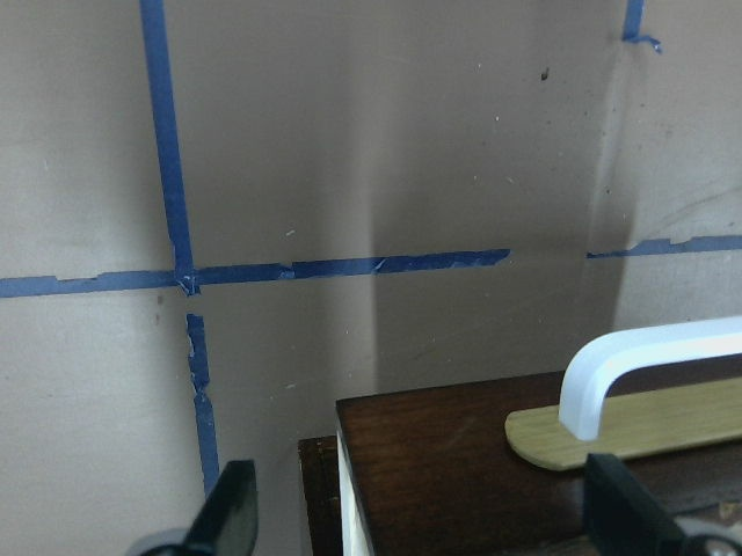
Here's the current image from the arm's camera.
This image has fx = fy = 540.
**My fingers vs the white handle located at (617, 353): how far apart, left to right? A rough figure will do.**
right: 0.08 m

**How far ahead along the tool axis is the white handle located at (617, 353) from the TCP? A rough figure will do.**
0.04 m

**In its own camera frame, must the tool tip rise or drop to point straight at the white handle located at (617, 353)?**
up

